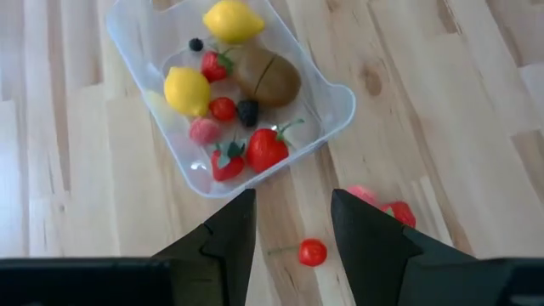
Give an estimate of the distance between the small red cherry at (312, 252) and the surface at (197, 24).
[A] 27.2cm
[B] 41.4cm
A
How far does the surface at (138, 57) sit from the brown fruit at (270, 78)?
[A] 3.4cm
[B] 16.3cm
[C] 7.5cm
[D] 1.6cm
B
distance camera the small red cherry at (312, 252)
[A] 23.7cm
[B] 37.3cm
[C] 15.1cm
A
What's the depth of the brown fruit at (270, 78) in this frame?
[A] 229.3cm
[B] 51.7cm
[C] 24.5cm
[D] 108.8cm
C
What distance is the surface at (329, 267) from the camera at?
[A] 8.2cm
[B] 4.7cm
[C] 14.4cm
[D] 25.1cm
D
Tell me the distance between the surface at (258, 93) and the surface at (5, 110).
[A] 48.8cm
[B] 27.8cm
B
